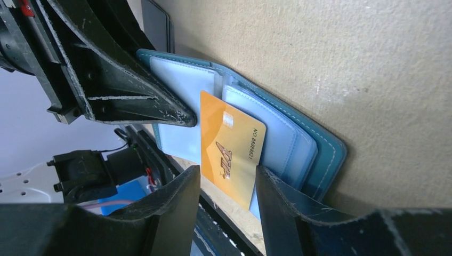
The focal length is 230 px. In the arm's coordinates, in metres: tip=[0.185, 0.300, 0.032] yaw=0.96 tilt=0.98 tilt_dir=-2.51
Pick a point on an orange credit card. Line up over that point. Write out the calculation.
Orange credit card: at (230, 146)
Spot straight below the gripper: (245, 163)
Offset right in the picture: about -0.013 m
Offset up in the picture: about 0.007 m
Picture right, in the arm's axes = (cos(yaw), sin(yaw)) = (cos(0.96), sin(0.96)) = (0.574, 0.819)
Picture up, in the arm's axes = (-sin(yaw), cos(yaw)) = (-0.819, 0.574)
Move = offset right * picture right + offset up * picture up = -0.013 * (0.574, 0.819) + 0.007 * (-0.819, 0.574) = (-0.013, -0.007) m
Target = tip + move = (0.185, 0.300) + (-0.013, -0.007) = (0.172, 0.293) m
Length of the move = sqrt((-0.013)^2 + (-0.007)^2) = 0.015 m
Lined up to begin with (within 0.02 m)? 0.015 < 0.02, so yes
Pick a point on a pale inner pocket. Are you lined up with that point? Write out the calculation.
Pale inner pocket: at (277, 133)
Spot straight below the gripper: (245, 163)
Offset right in the picture: about 0.021 m
Offset up in the picture: about 0.033 m
Picture right, in the arm's axes = (cos(yaw), sin(yaw)) = (cos(0.96), sin(0.96)) = (0.574, 0.819)
Picture up, in the arm's axes = (-sin(yaw), cos(yaw)) = (-0.819, 0.574)
Move = offset right * picture right + offset up * picture up = 0.021 * (0.574, 0.819) + 0.033 * (-0.819, 0.574) = (-0.015, 0.036) m
Target = tip + move = (0.185, 0.300) + (-0.015, 0.036) = (0.170, 0.336) m
Length of the move = sqrt((-0.015)^2 + 0.036^2) = 0.039 m
Lined up (within 0.02 m)? 0.039 >= 0.02, so no
